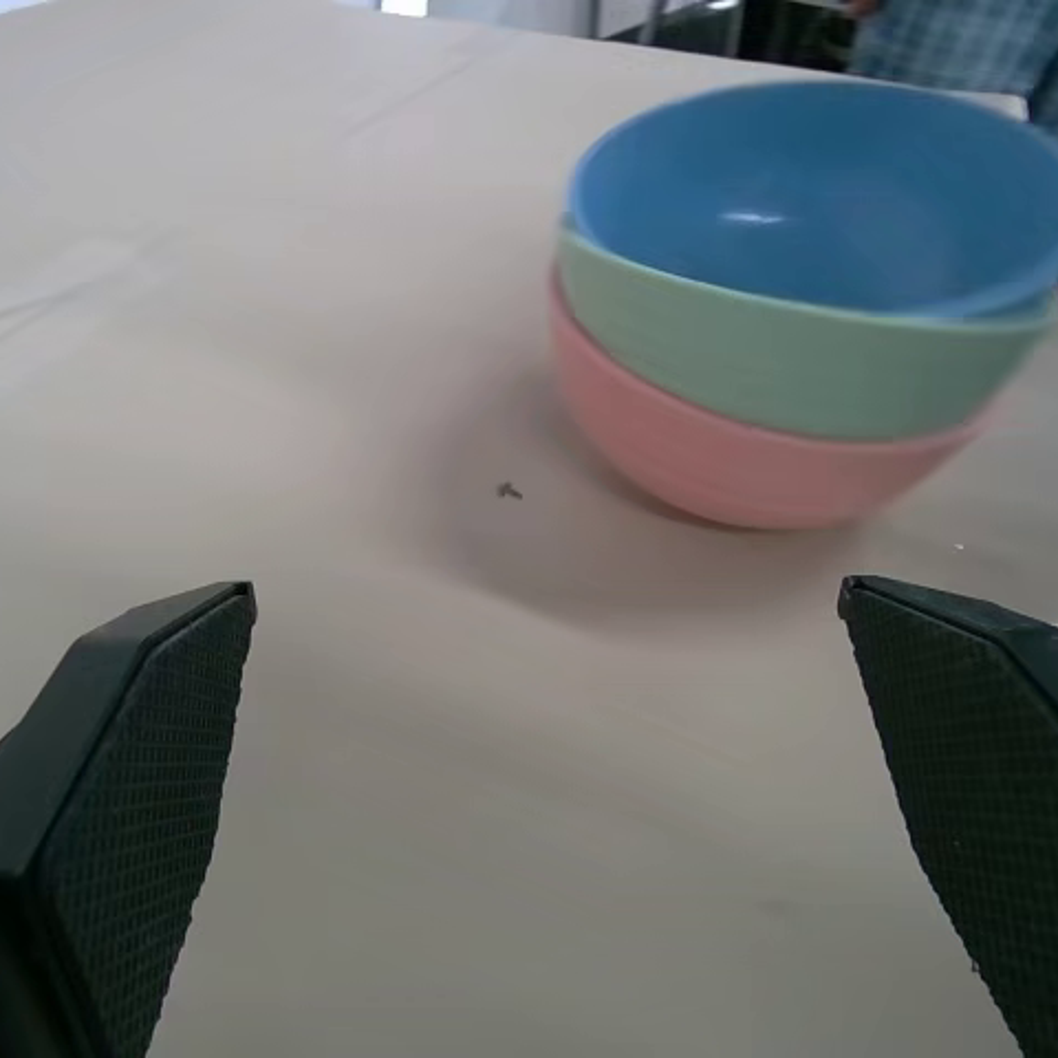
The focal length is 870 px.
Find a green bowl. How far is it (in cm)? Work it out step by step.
Pixel: (765, 362)
Endpoints: (573, 315), (1007, 378)
Size in the image = √((1007 - 573)² + (378 - 315)²) = 439 px
True size ≈ 10.8 cm
Depth = focal length × true size / size in the image = 870 × 10.8 / 439 = 21.4 cm
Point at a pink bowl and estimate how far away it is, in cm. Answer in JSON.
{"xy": [730, 472], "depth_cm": 22.4}
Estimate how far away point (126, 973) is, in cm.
6.6
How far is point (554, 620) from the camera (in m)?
0.243
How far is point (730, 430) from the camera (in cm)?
21.3
